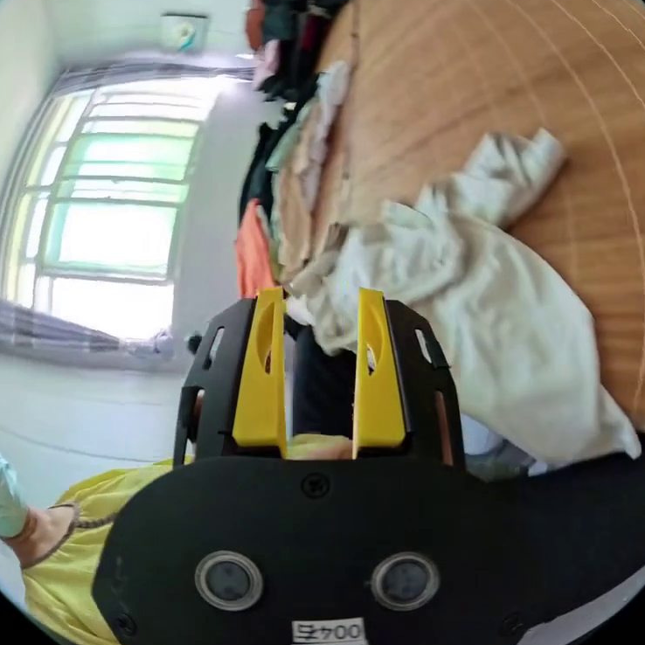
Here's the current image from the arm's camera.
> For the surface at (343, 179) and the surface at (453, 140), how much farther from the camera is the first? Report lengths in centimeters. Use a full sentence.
The offset in depth of the surface at (343, 179) relative to the surface at (453, 140) is 27.6 centimetres.
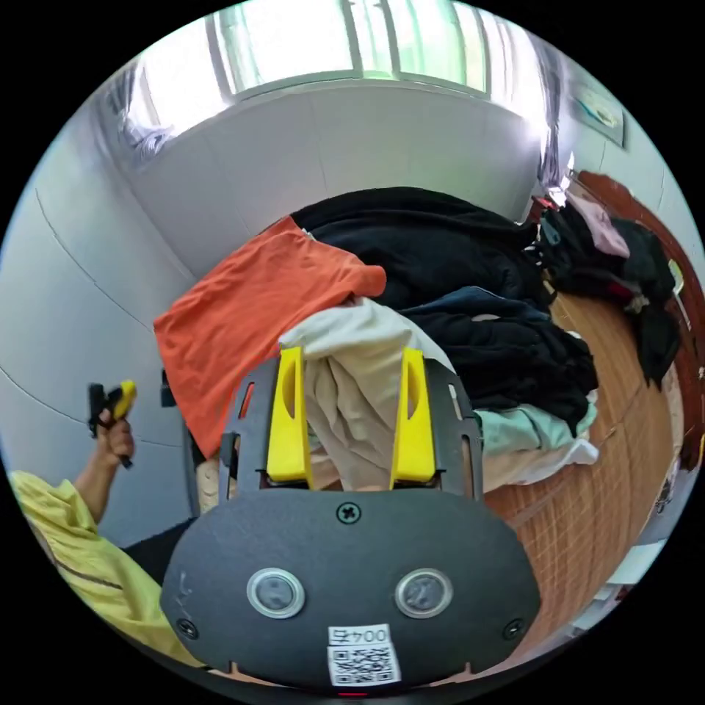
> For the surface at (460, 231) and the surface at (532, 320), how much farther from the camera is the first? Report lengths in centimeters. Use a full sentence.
The offset in depth of the surface at (460, 231) relative to the surface at (532, 320) is 8.0 centimetres.
